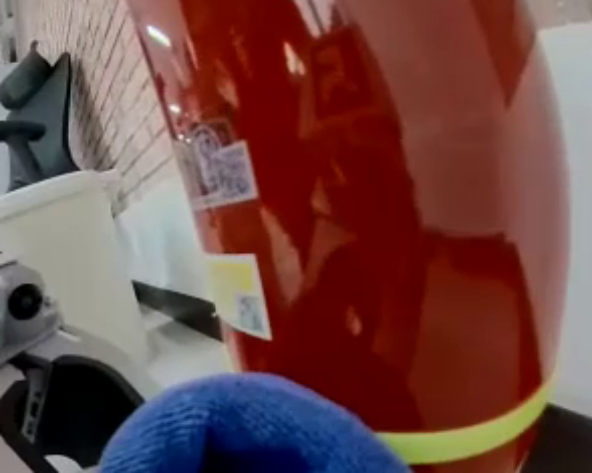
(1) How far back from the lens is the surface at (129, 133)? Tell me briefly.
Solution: The camera sees the surface at (129, 133) at a depth of 78.3 centimetres.
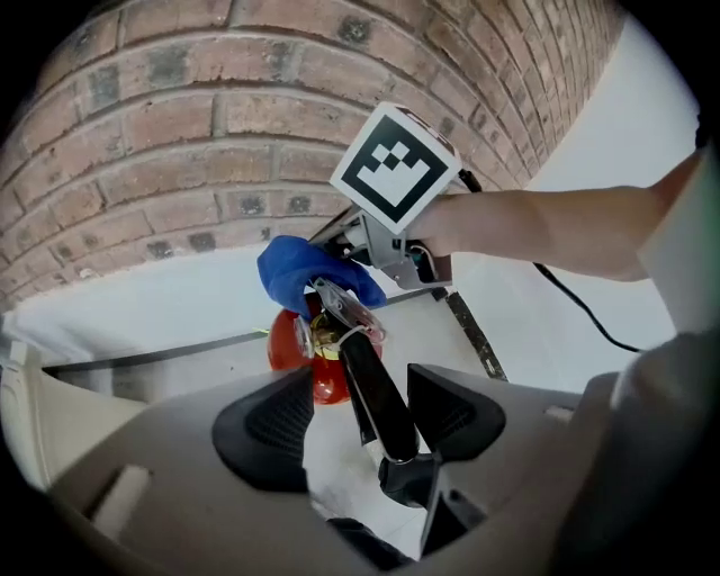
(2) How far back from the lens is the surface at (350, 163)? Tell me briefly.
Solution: The camera sees the surface at (350, 163) at a depth of 9.8 centimetres.
